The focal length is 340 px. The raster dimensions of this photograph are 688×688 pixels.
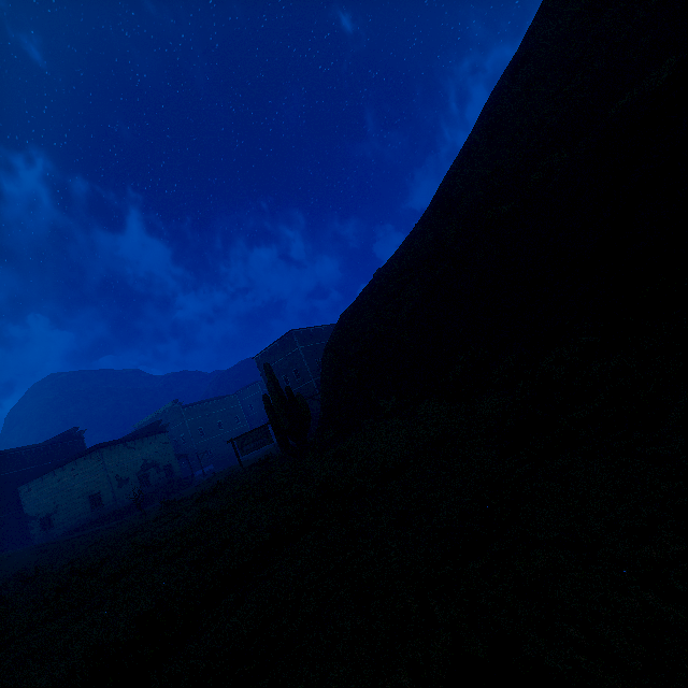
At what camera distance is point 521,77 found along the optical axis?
12.6 metres

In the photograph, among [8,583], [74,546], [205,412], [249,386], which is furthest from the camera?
[249,386]

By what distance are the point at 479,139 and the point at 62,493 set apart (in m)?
45.2

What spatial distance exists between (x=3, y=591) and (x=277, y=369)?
28604 mm

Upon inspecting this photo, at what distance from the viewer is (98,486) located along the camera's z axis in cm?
3338

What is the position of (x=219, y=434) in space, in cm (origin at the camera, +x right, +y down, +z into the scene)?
(-2136, 1563, 5919)

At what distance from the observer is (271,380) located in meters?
14.1

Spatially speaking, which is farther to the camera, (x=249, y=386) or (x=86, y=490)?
(x=249, y=386)

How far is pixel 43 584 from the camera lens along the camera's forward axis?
1116cm

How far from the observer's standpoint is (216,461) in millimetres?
56469

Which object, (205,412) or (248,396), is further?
(248,396)

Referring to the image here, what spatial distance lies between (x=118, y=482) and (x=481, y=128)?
41088mm

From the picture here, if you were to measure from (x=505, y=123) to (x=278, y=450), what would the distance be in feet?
79.7

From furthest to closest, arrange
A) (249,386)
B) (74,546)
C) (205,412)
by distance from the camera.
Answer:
(249,386) → (205,412) → (74,546)

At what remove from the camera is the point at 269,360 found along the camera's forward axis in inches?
1665

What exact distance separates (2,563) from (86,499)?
45.3 ft

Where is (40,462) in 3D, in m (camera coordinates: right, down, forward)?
(-34.60, 13.53, 39.19)

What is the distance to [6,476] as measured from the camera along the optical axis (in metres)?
35.7

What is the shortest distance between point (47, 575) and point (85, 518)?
1057 inches

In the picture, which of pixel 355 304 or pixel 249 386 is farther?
pixel 249 386

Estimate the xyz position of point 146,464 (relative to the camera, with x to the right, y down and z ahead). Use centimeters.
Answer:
(-2195, 1346, 3828)

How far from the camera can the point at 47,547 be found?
22.5 metres

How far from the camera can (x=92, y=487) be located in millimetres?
33469
